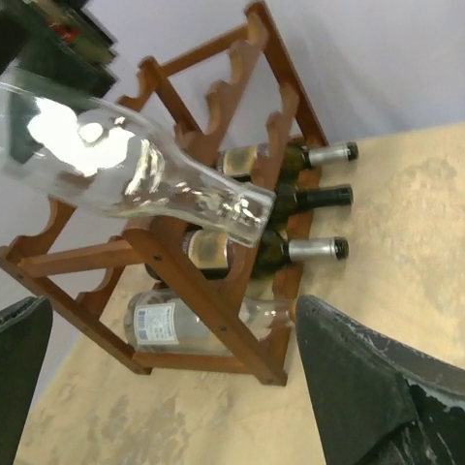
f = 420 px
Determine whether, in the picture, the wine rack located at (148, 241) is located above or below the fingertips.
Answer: Above.
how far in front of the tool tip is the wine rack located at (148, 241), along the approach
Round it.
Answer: 5 inches.
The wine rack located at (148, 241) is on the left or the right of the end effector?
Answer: Left.
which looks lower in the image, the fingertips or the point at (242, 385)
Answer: The point at (242, 385).
